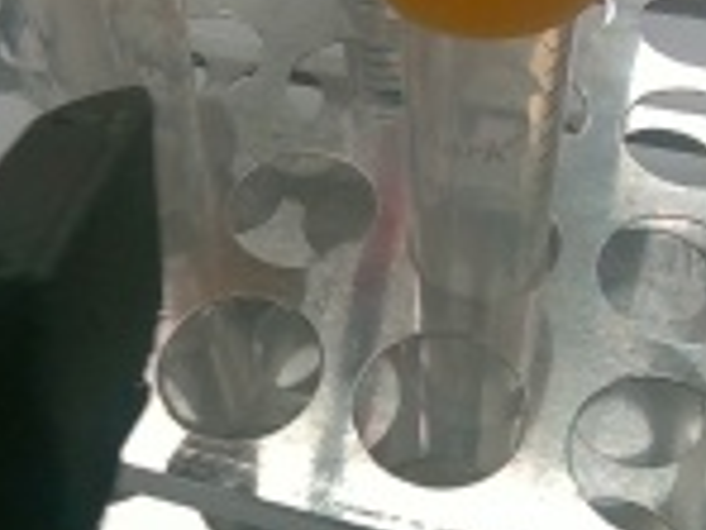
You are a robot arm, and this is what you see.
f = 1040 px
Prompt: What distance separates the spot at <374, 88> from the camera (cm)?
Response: It's roughly 14 centimeters from the lens.

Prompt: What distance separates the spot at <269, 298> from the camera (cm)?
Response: It's roughly 12 centimeters from the lens.

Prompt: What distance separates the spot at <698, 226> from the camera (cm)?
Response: It's roughly 13 centimeters from the lens.

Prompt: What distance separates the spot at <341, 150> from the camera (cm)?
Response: It's roughly 14 centimeters from the lens.

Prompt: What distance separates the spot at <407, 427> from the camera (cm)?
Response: It's roughly 11 centimeters from the lens.

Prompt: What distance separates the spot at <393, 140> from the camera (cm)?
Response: It's roughly 14 centimeters from the lens.

